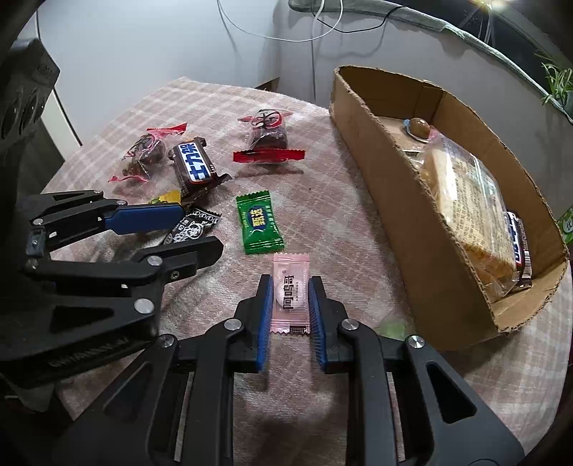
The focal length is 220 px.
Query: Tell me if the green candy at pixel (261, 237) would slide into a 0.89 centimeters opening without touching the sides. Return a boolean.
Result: False
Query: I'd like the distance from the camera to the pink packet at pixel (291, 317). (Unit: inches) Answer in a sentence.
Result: Relative to the camera, the pink packet at pixel (291, 317) sits at a depth of 4.5 inches.
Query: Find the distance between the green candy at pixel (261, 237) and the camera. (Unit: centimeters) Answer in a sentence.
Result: The green candy at pixel (261, 237) is at a depth of 13.6 centimeters.
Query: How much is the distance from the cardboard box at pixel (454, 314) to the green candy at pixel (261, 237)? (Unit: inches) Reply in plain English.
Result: Straight-line distance, the cardboard box at pixel (454, 314) to the green candy at pixel (261, 237): 4.5 inches.
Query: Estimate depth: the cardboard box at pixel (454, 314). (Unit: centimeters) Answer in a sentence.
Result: The depth of the cardboard box at pixel (454, 314) is 7.2 centimeters.
